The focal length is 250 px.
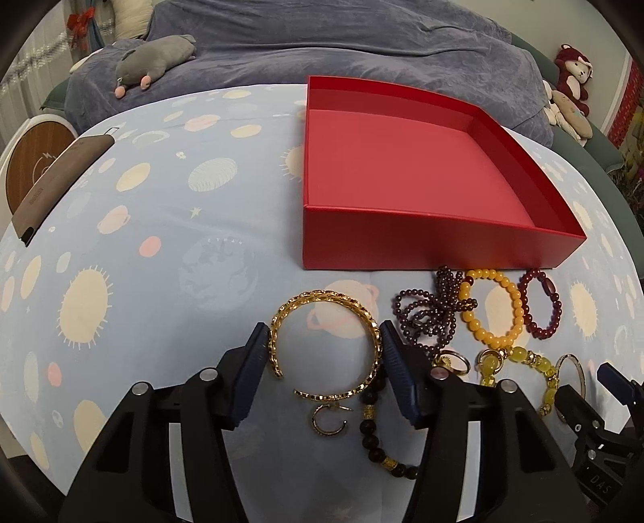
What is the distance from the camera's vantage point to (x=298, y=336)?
0.12m

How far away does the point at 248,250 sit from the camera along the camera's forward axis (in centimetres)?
15.1

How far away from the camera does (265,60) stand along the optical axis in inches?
24.90

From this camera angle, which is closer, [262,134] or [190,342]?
[190,342]

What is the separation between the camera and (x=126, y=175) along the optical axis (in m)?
0.19

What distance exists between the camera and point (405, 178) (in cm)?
20.0

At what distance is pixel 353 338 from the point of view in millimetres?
125

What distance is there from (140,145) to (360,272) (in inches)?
12.20

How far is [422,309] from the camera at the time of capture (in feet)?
0.44

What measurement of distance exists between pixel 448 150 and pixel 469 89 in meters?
0.80

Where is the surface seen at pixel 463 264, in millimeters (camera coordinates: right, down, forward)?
(90, 2, 140)

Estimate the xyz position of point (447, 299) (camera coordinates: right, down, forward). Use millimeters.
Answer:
(73, 23, 131)

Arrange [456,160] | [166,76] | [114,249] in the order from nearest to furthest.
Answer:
1. [114,249]
2. [456,160]
3. [166,76]

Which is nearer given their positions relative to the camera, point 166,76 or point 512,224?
point 512,224

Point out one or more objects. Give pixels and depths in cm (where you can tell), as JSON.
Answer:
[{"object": "open gold cuff bracelet", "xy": [322, 345]}, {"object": "brown case", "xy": [56, 180]}, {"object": "small gold hoop", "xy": [328, 419]}, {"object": "purple bead strand", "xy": [426, 314]}, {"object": "empty red box", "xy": [414, 177], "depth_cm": 20.2}, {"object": "dark bead bracelet", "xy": [372, 434]}]

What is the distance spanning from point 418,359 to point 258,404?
0.257 ft

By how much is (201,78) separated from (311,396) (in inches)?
37.14

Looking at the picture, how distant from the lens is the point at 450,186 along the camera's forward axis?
20.1 cm
